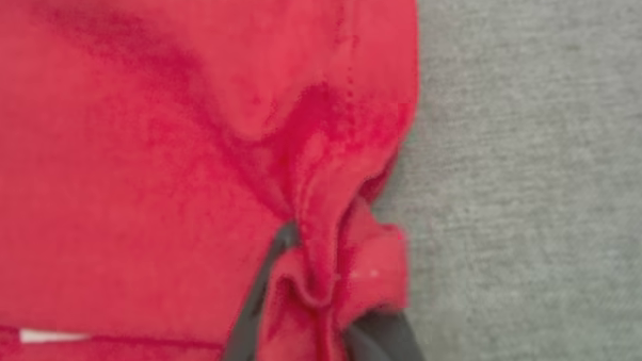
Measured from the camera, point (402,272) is 3.2 in away.
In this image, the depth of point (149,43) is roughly 4.5 in.
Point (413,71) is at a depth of 4.0 in.
